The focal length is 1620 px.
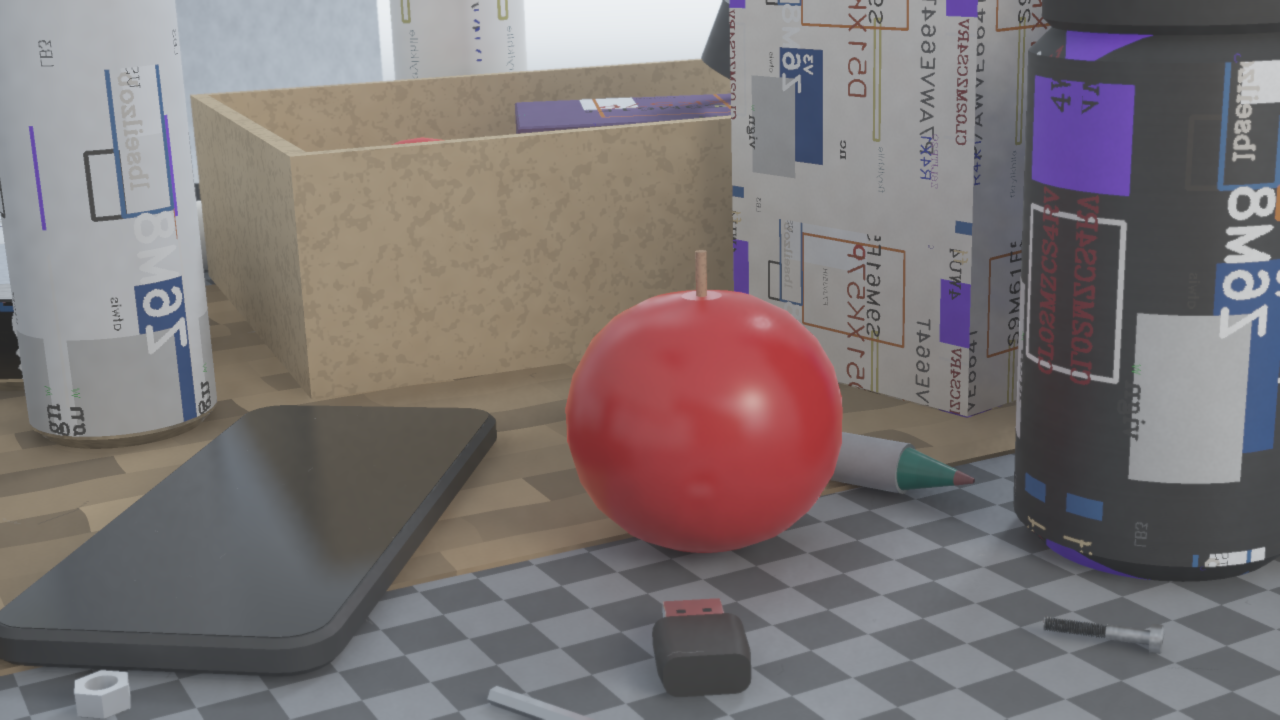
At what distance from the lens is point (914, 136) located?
0.46 meters

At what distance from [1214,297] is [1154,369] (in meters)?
0.02

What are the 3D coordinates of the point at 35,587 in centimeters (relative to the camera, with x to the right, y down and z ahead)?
(-12.8, 4.8, 34.4)

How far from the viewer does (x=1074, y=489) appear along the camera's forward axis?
13.85 inches

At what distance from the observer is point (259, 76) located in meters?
5.45

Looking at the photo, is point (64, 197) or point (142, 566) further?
point (64, 197)

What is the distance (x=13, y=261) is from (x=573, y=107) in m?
0.26

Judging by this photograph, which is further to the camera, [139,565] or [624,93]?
[624,93]

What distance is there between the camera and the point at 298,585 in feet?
1.12

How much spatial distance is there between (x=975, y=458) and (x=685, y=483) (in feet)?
0.38

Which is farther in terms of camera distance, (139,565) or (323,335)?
(323,335)

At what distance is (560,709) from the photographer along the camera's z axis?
298 millimetres

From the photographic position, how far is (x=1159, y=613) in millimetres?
336

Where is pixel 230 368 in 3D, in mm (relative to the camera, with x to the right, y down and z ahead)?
(-135, 3, 537)

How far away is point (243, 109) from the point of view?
66.1 centimetres

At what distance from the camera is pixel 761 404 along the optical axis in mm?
343

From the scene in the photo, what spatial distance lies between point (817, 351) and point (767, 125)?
15.6 cm
